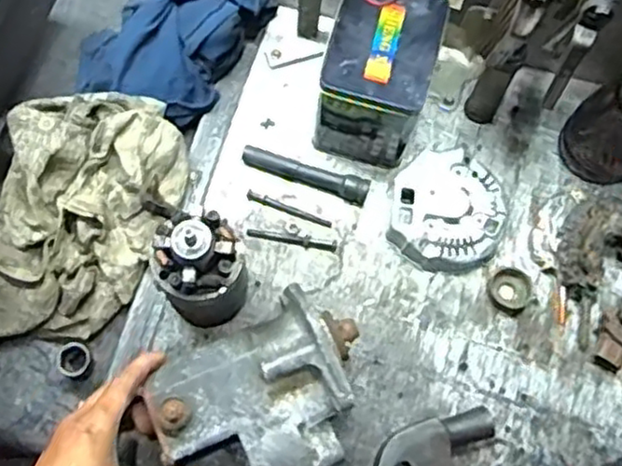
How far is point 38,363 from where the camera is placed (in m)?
0.661

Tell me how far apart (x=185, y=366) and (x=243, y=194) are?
0.659 feet

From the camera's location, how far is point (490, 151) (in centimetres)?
73.1

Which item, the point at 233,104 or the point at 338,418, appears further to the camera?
the point at 233,104

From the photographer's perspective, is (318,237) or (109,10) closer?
(318,237)

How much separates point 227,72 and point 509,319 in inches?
15.05

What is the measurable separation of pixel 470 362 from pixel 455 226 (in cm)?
12.5

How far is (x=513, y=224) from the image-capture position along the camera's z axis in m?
0.706

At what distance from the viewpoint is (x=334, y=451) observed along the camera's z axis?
56.0cm

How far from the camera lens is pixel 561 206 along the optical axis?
2.251 feet

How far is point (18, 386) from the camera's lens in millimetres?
653

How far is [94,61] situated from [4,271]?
260 mm

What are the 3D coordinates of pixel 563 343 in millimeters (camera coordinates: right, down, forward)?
(232, 101, 668)

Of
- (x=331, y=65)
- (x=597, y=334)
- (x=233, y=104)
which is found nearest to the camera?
(x=331, y=65)

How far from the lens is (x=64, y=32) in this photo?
80.1 cm

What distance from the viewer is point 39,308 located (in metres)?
0.644

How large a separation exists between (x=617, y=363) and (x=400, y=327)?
19.2cm

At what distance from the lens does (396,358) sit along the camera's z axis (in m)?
0.655

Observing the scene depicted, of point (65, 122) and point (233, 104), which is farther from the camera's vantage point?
point (233, 104)

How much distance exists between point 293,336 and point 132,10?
0.377m

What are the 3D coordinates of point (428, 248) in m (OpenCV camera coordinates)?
(0.109, 0.014, 0.662)

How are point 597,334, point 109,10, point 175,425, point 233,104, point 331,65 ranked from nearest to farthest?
1. point 175,425
2. point 331,65
3. point 597,334
4. point 233,104
5. point 109,10

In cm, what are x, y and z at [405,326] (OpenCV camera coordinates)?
(8.7, 8.7, 66.5)
